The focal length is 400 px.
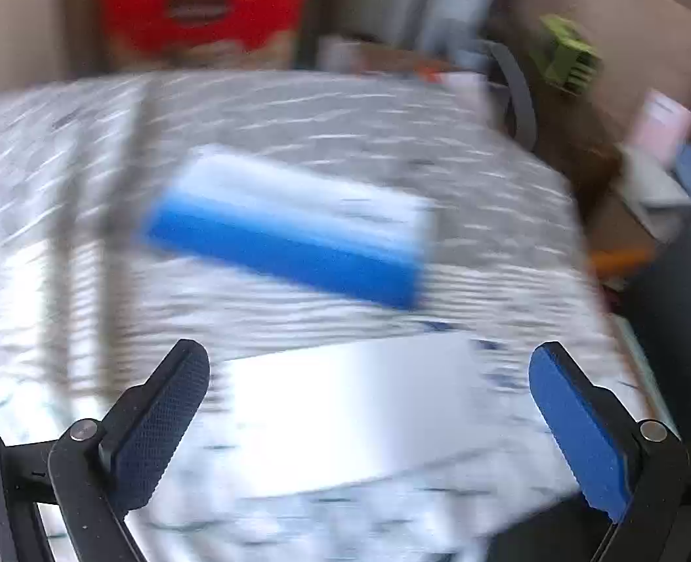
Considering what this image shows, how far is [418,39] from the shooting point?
3.240ft

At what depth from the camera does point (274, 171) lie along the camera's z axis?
272 millimetres

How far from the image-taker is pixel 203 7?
19.54 inches

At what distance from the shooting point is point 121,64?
0.55 metres

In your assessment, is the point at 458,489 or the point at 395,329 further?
the point at 395,329

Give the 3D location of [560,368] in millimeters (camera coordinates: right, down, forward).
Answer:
(53, 23, 90)

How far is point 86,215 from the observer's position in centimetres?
21.3

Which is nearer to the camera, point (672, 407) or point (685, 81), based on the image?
point (672, 407)

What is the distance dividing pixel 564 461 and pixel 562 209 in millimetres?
232

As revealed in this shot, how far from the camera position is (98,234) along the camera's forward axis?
20.7 cm

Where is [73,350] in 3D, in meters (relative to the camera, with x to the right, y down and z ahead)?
(-0.136, 0.039, 0.168)

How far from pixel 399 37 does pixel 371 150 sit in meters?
0.85

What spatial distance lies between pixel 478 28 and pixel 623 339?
0.94m

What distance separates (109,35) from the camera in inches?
19.60

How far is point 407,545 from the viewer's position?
0.503ft

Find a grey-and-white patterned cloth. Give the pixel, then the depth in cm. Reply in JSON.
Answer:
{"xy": [306, 117], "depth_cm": 31.7}

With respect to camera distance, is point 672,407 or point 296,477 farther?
point 672,407

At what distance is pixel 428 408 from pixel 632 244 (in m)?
0.63
